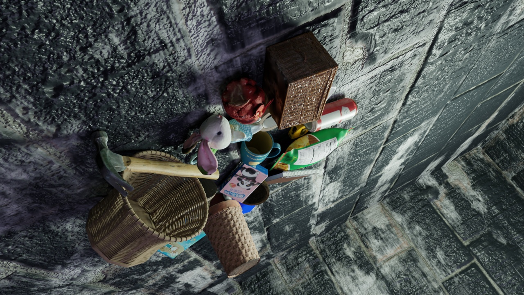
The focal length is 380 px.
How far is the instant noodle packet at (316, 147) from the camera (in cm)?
121.7
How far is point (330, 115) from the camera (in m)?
1.083
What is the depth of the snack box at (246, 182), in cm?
119.1
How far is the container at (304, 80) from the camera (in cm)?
84.0
